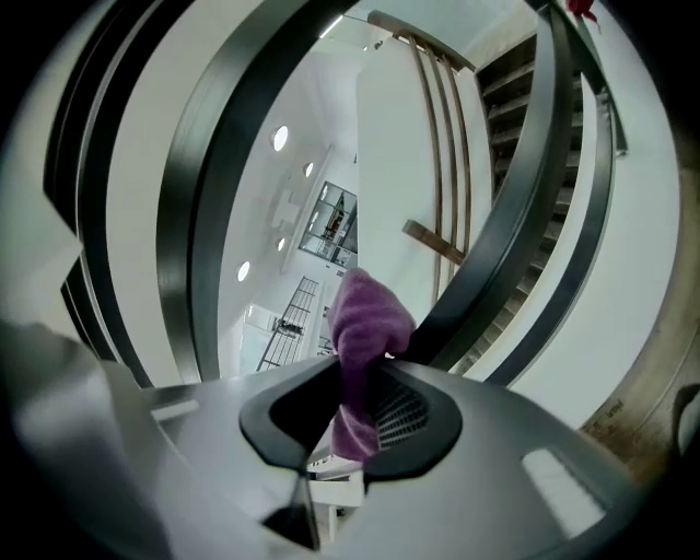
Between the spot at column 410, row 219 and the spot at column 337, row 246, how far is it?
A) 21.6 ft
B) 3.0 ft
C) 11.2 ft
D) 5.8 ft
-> A) 21.6 ft
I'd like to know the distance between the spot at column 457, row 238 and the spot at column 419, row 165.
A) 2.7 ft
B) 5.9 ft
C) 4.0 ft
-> A) 2.7 ft
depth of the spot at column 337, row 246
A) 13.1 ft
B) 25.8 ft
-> B) 25.8 ft
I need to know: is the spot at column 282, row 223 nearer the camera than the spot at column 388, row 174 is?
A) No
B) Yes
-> A) No
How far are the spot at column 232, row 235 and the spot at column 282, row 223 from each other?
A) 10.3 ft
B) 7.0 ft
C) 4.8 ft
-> B) 7.0 ft
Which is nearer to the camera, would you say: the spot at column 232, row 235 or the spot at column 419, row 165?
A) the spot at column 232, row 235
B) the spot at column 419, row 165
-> B) the spot at column 419, row 165
